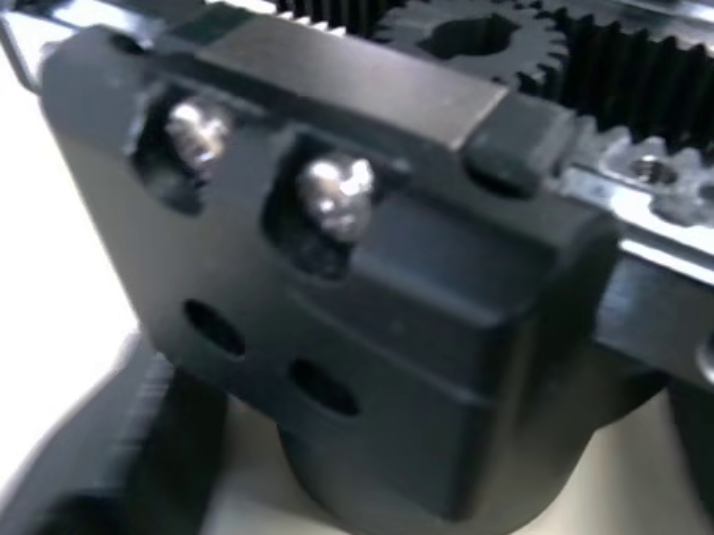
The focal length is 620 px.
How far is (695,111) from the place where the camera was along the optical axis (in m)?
0.060

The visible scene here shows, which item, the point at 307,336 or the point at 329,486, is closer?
the point at 307,336

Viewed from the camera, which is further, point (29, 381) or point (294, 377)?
point (29, 381)

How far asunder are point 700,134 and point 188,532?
0.235 feet

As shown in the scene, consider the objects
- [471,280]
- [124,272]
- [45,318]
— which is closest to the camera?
[471,280]

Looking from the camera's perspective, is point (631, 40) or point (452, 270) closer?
point (452, 270)

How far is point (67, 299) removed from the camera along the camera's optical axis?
11.0 centimetres

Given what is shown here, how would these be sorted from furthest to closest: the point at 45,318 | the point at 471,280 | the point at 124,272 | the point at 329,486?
the point at 45,318 → the point at 329,486 → the point at 124,272 → the point at 471,280

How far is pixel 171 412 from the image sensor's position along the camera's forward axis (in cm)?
7.0

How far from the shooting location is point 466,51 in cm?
6.0

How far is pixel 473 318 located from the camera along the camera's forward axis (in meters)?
0.035

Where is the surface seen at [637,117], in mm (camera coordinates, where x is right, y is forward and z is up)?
(29, 62, 16)

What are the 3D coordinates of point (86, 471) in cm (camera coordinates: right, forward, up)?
(-2.6, 6.0, -1.9)

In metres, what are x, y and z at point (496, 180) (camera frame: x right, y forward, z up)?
(0.008, 0.037, 0.005)

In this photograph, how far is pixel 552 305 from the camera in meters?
0.036

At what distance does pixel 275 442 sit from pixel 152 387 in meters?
0.026

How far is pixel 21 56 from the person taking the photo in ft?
0.208

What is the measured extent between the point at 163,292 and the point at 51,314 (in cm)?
6.3

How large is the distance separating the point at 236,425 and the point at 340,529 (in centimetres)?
2.2

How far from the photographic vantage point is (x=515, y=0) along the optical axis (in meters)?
0.062

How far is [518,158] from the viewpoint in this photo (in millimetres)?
36
